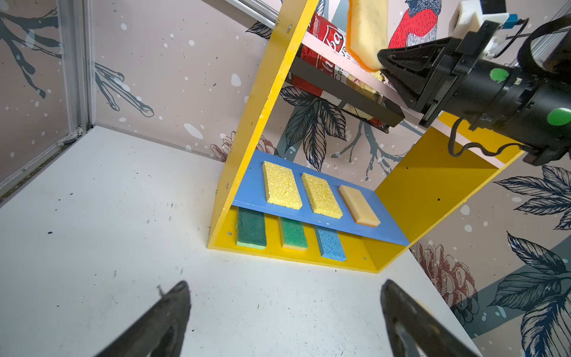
the blue board at 250,196 L/R of the fingertips	Left.
the orange-backed sponge at 367,16 L/R of the fingertips	Right.
tool tip to the tan sponge at 282,194	32.2 cm.
the orange-backed sponge at 367,16 vertical displacement from TCP boresight, wrist camera	Up 14.2 cm.
TCP approach distance the orange-backed sponge at 367,16	26.0 cm.
